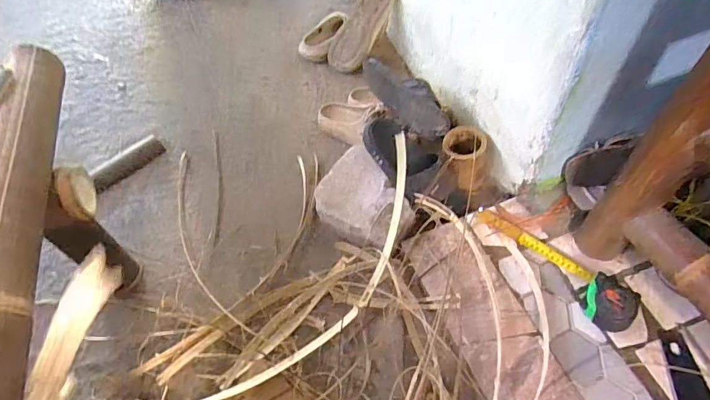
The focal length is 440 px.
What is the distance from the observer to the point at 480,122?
88.0 cm

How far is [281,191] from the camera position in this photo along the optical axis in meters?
0.95

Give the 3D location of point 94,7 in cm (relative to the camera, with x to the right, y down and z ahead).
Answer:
(-79.9, -59.1, 137.9)

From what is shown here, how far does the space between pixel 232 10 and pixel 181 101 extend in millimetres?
395

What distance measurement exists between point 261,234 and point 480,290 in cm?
43.4

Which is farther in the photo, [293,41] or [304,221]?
[293,41]

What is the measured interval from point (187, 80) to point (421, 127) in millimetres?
652

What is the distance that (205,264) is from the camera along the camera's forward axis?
85.8 centimetres

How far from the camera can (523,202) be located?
85.2 cm

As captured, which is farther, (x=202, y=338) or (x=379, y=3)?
(x=379, y=3)

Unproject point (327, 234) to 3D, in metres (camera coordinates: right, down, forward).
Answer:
(-0.055, 0.069, 0.898)

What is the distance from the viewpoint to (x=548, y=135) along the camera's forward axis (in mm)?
697

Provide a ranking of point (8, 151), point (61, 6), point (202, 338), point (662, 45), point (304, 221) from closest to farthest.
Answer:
point (8, 151)
point (662, 45)
point (202, 338)
point (304, 221)
point (61, 6)

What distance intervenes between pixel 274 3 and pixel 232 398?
1126 mm

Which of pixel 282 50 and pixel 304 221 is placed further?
pixel 282 50

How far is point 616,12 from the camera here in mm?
530

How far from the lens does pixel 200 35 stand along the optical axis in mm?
1280

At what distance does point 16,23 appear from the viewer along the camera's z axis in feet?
4.35

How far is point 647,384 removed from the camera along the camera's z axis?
0.65m

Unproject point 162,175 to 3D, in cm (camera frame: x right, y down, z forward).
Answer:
(-42.6, -5.4, 99.0)

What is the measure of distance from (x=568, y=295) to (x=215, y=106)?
2.945 feet

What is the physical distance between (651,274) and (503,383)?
1.075 ft

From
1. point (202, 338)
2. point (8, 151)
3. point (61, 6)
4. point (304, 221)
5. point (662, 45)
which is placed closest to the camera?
point (8, 151)
